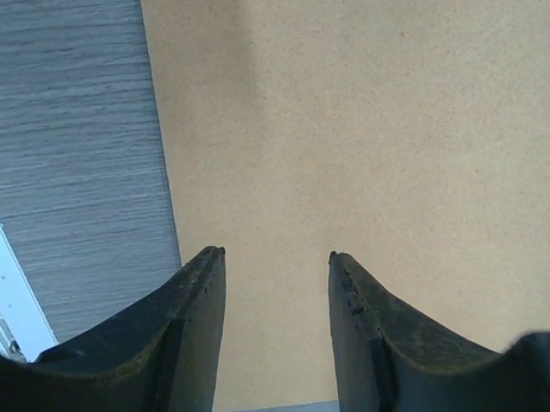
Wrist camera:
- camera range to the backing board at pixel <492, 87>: 8.1 in
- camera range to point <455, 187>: 9.2 in
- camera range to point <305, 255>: 9.8 in
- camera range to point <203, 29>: 7.2 in
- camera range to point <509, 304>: 11.3 in
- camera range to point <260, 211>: 9.1 in
